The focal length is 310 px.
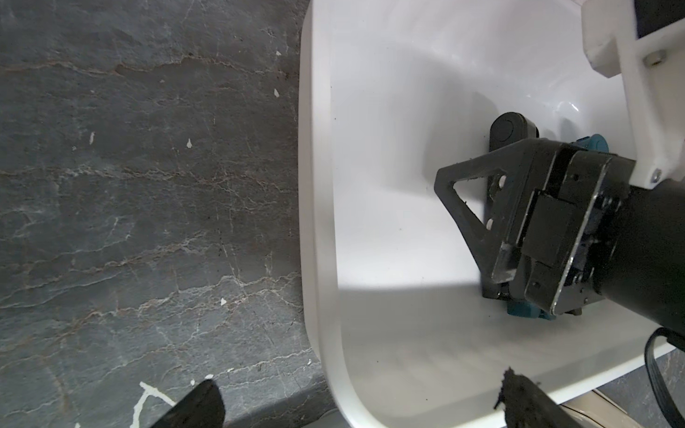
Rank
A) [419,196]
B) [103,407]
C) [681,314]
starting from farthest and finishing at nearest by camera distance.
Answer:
[419,196] → [103,407] → [681,314]

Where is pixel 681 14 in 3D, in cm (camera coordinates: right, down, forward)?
(12.8, -7.1, 11.1)

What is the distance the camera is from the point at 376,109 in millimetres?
215

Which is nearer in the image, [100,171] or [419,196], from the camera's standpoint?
[100,171]

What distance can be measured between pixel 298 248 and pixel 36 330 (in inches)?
4.49

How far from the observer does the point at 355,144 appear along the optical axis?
205 mm

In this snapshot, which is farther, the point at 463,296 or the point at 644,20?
the point at 463,296

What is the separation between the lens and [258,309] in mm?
172

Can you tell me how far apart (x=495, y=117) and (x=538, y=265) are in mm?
178

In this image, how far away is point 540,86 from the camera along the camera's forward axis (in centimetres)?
29.6

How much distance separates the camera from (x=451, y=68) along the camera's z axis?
249 millimetres

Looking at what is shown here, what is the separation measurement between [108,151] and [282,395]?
0.468 ft

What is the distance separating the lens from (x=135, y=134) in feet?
0.530

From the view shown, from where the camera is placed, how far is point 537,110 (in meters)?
0.294

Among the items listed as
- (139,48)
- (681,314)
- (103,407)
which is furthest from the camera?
(139,48)

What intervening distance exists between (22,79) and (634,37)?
0.259 meters

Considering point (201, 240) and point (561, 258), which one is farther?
point (201, 240)

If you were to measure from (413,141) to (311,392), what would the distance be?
0.167 meters

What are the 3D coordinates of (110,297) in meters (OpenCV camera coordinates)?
(-0.103, 0.035, 0.148)

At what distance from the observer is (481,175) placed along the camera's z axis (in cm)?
16.8

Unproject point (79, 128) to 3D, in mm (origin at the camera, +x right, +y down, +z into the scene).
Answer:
(-118, -36, 153)

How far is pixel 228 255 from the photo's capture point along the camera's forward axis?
170 millimetres

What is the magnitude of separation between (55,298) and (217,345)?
6.8 centimetres
